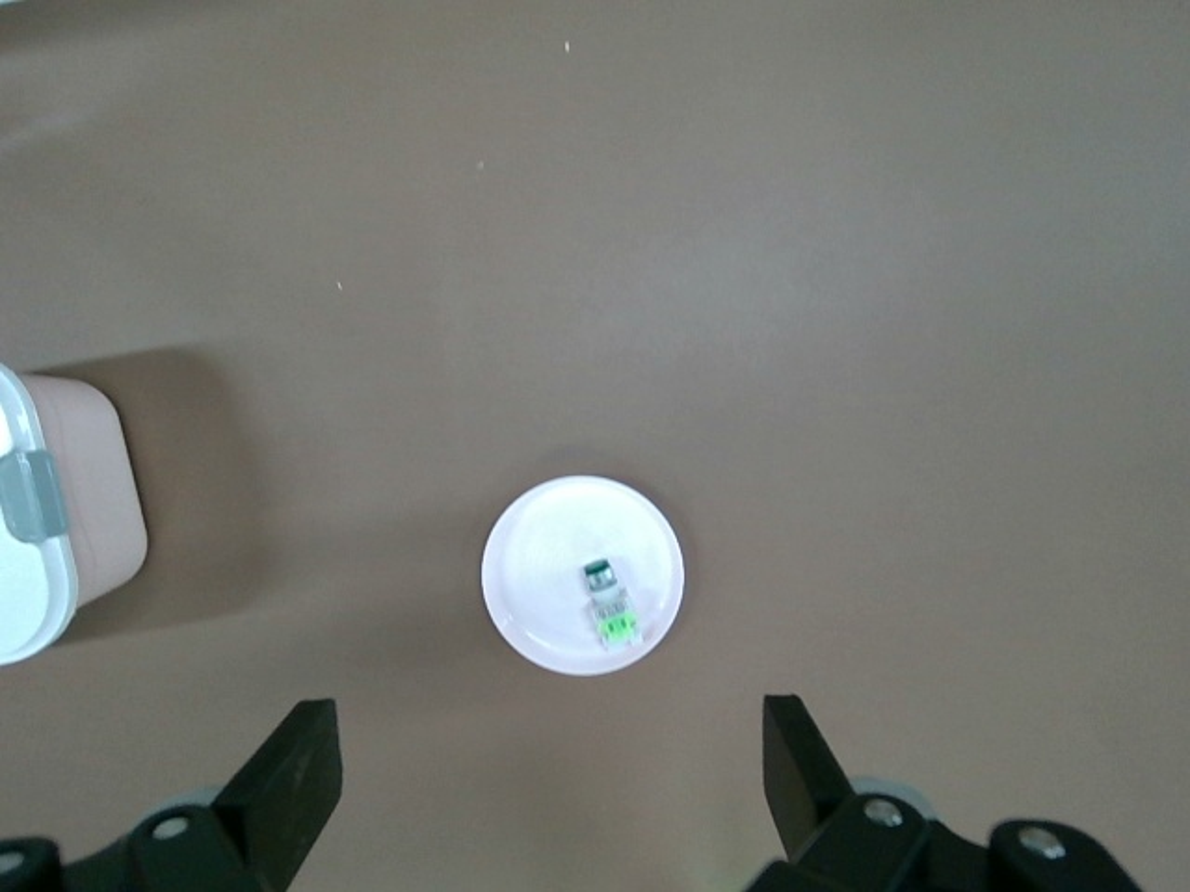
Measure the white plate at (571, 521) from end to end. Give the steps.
Real size: about 18.5 cm
Opposite edges: (511, 505), (653, 646)
Size in the image = sqrt((653 - 511)^2 + (646 - 505)^2) = 200 px
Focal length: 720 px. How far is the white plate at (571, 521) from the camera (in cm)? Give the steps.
Depth = focal length * real size / size in the image = 720 * 18.5 / 200 = 66.6 cm
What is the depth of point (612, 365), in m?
0.656
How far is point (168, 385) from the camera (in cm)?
66.6
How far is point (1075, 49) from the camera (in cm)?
62.3
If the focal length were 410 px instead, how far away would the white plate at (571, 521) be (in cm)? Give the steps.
Depth = focal length * real size / size in the image = 410 * 18.5 / 200 = 37.9 cm
